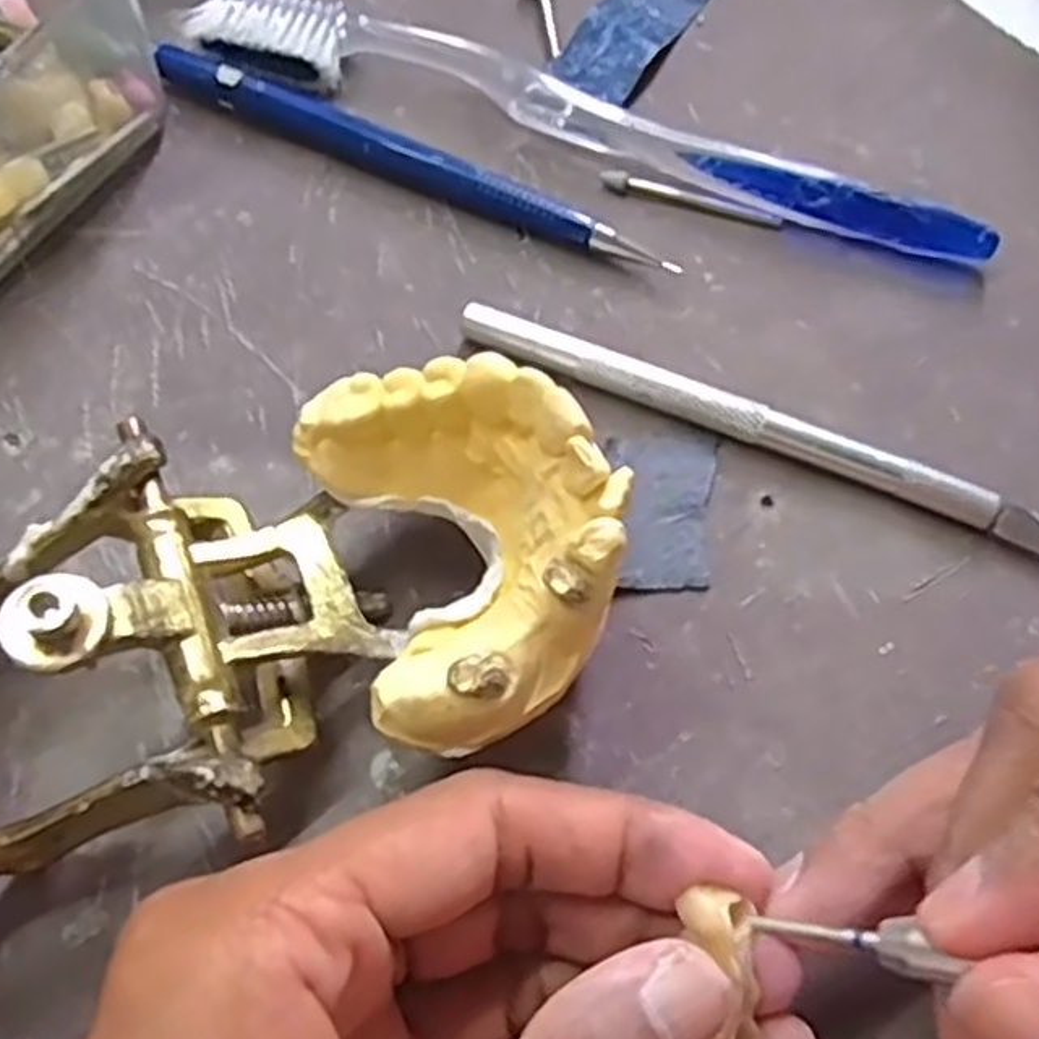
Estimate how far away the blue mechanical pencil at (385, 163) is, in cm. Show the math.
Edge pixels: (156, 57), (677, 272)
Actual span across the view ≈ 12.7 cm
Apparent span = sqrt((677 - 156)^2 + (272 - 57)^2) = 564 px
Focal length ≈ 1030 px
Distance = focal length * actual span / apparent span = 1030 * 12.7 / 564 = 23.2 cm
